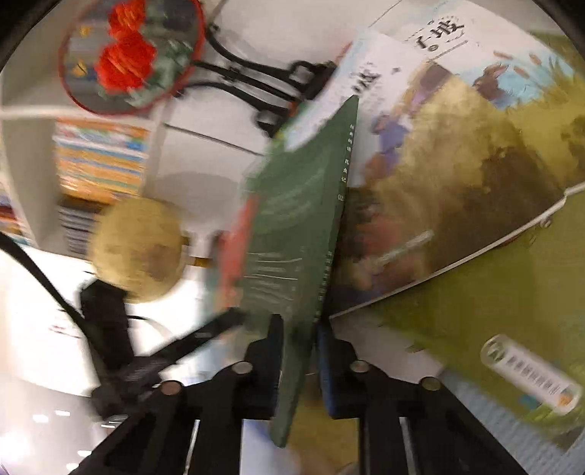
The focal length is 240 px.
Point x=468, y=171 is at a depth of 0.081 metres.
The picture puts point x=178, y=232 at a depth of 0.365 metres.
The vector from point x=338, y=187 to point x=468, y=171 has a length of 0.074 metres.
The camera sees point x=142, y=103 at a depth of 0.228 metres.
Checking point x=478, y=259 against point x=130, y=267, the farther from the camera turns out to be point x=130, y=267.
